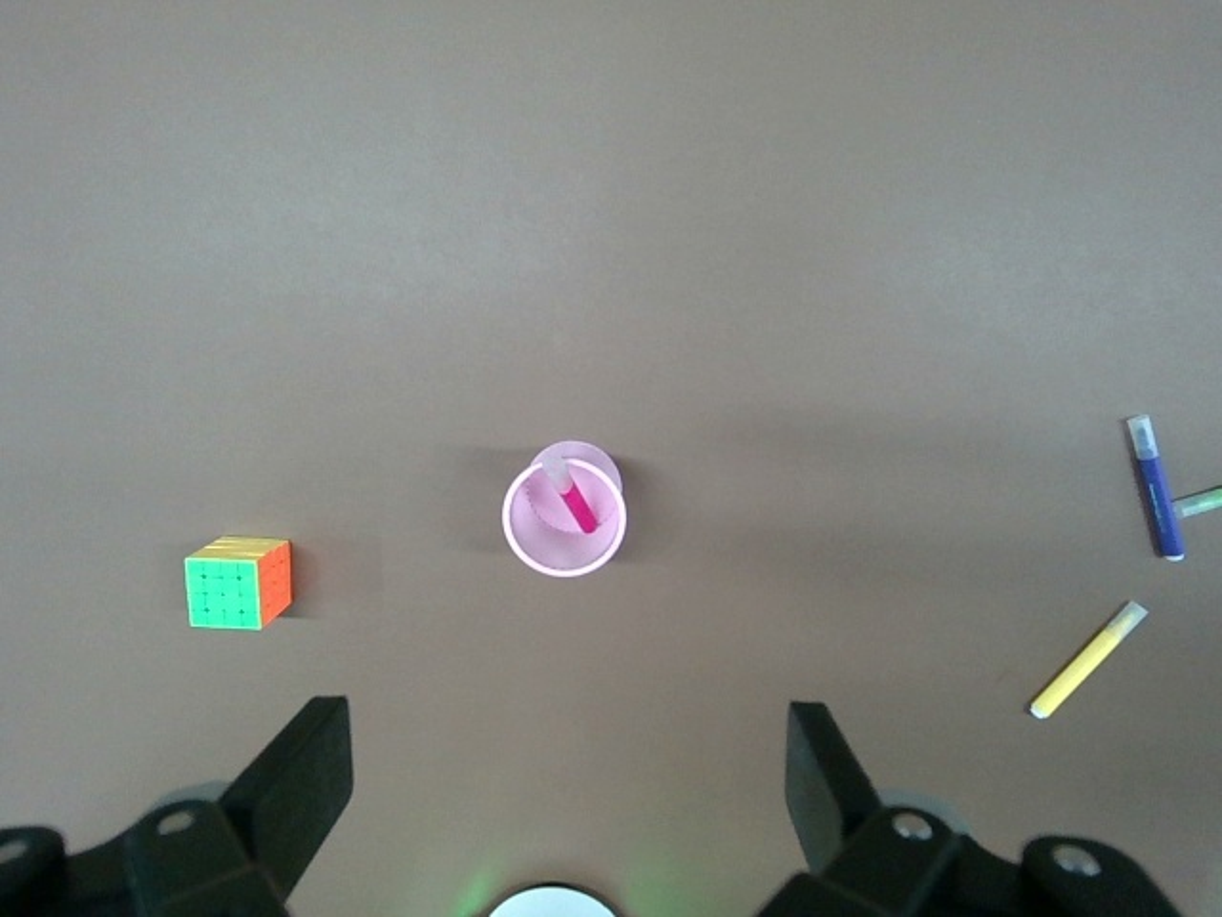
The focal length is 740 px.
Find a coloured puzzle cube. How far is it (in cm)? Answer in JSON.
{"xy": [239, 577], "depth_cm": 59.5}
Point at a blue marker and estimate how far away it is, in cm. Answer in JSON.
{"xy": [1156, 488], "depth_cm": 61.4}
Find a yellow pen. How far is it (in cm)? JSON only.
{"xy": [1131, 616], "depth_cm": 64.1}
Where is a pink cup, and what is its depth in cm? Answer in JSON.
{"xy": [545, 535], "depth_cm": 60.6}
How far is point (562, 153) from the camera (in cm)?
58.3
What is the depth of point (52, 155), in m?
0.589
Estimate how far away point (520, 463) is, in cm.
63.2
